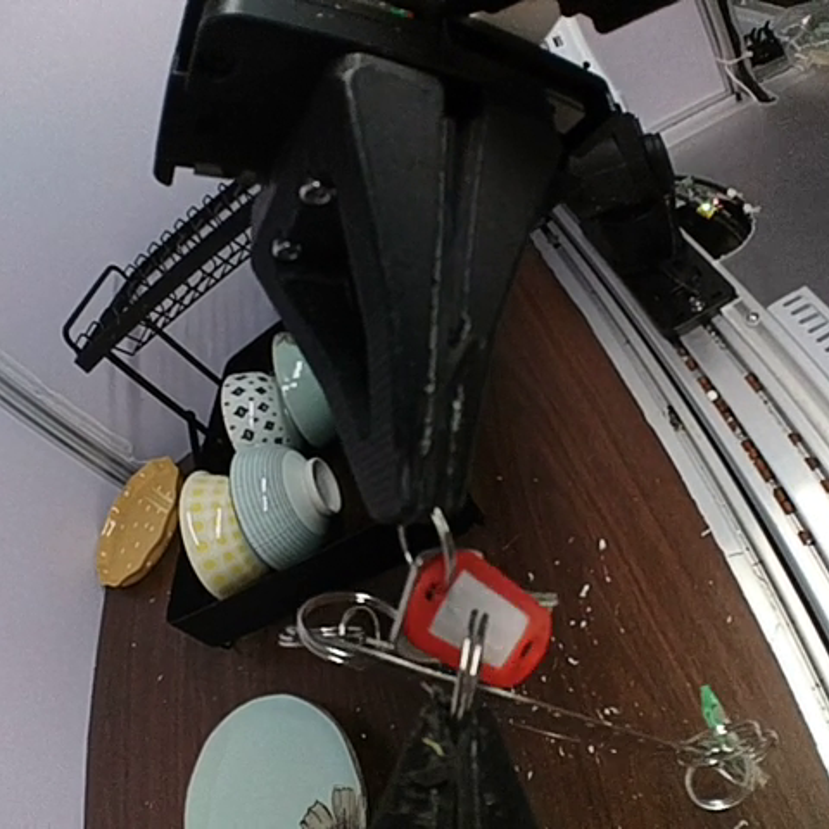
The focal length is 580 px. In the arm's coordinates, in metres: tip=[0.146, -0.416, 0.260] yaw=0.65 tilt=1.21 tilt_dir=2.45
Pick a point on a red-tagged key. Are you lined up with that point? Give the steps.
Red-tagged key: pixel (505, 626)
Going straight down, the gripper lands at: (698, 787)
Error right in the image: about 0.005 m (measured parallel to the ground, though from here the point appears left of the landing spot)
Error up in the image: about 0.023 m
Image right, in the arm's axes = (cos(yaw), sin(yaw)) = (cos(0.65), sin(0.65)) = (0.796, 0.605)
Image up, in the arm's axes = (-sin(yaw), cos(yaw)) = (-0.605, 0.796)
Move = error right * image right + error up * image up = 0.005 * (0.796, 0.605) + 0.023 * (-0.605, 0.796) = (-0.010, 0.021) m
Target = tip + move = (0.146, -0.416) + (-0.010, 0.021) = (0.136, -0.395) m
Length of the move = sqrt((-0.010)^2 + 0.021^2) = 0.023 m
Lined up (within 0.02 m)? 0.023 >= 0.02, so no
